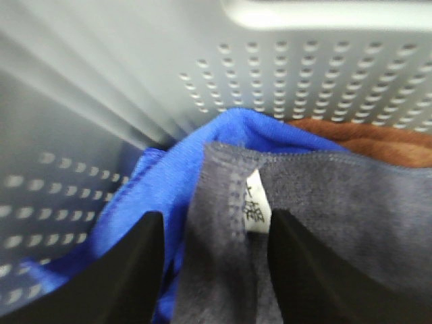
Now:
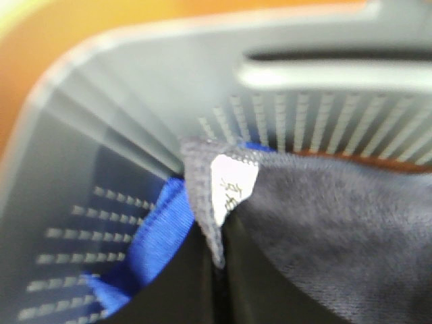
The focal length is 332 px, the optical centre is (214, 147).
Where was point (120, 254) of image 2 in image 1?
[81, 236]
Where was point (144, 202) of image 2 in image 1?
[115, 175]
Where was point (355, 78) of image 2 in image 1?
[382, 21]
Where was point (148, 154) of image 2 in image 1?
[117, 117]
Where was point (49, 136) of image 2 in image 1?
out of view
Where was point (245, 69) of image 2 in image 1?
[237, 4]
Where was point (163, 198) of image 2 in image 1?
[137, 171]
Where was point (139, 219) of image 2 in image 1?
[108, 195]
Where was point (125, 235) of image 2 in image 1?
[88, 213]
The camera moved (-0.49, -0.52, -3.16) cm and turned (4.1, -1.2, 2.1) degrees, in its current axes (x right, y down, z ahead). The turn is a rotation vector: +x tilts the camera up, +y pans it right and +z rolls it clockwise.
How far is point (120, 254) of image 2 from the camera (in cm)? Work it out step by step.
In image 1: (81, 236)
Lens distortion: small
Without the rotation = (81, 236) rotated by (-4.1, 1.2, -2.1) degrees = (90, 266)
Disparity in x = 90 − 120 = -30 px
Pixels from centre = 90 − 214 = -124 px
Depth = (focal length × move right − pixels from centre × move ahead) / disparity = (332 × (-0.49) − (-124) × (-3.16)) / (-30) = (-162.68 − 391.84) / (-30) = -554.52 / (-30) = 18.5 cm
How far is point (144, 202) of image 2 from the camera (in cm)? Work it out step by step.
In image 1: (115, 175)
Lens distortion: small
Without the rotation = (115, 175) rotated by (-4.1, 1.2, -2.1) degrees = (123, 202)
Disparity in x = 123 − 144 = -21 px
Pixels from centre = 123 − 214 = -91 px
Depth = (focal length × move right − pixels from centre × move ahead) / disparity = (332 × (-0.49) − (-91) × (-3.16)) / (-21) = (-162.68 − 287.56) / (-21) = -450.24 / (-21) = 21.4 cm
